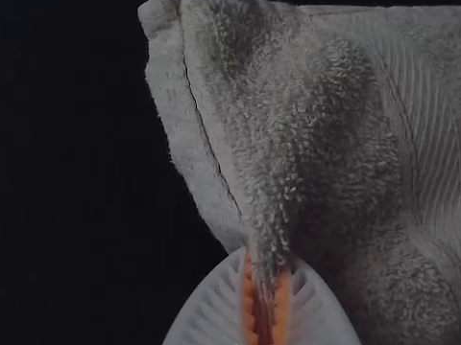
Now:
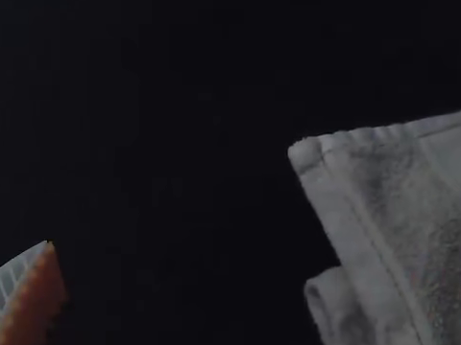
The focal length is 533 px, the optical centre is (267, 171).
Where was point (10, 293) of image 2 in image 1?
on the gripper
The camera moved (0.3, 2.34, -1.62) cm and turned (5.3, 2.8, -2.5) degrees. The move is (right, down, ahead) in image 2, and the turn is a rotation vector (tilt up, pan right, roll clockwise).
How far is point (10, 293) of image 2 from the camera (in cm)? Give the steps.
In image 1: it moves with the camera, so can't triangulate
Depth by eye: about 9.2 cm
